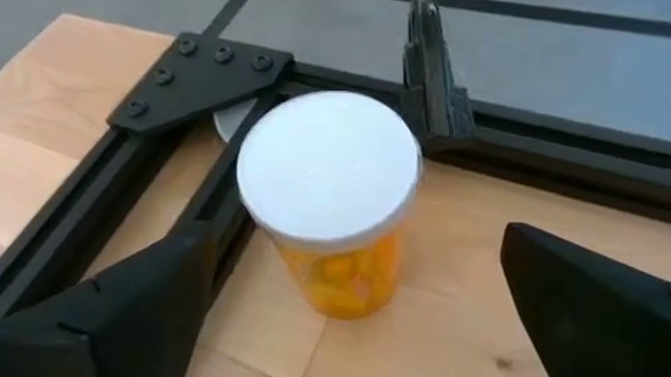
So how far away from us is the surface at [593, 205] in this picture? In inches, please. 6.9 in.
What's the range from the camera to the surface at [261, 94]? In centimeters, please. 19.7 cm.
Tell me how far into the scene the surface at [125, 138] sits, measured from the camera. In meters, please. 0.196 m.
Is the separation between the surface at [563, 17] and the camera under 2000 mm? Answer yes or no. Yes.
